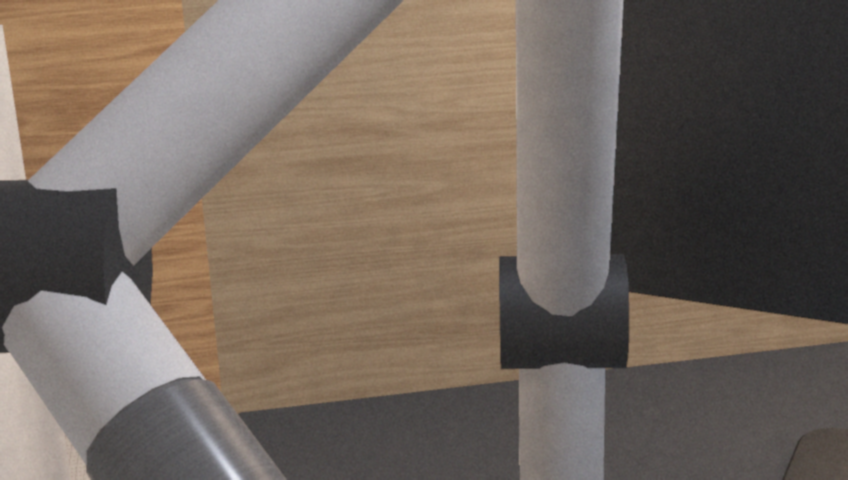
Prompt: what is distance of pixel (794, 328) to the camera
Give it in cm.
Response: 104.5

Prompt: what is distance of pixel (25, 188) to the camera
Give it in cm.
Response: 42.9

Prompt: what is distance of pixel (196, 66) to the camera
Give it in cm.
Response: 43.6

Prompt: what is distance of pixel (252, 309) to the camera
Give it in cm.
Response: 95.5

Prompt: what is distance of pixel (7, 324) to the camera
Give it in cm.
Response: 41.9

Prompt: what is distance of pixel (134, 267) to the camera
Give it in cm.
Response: 44.6

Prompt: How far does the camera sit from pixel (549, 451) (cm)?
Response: 68.0

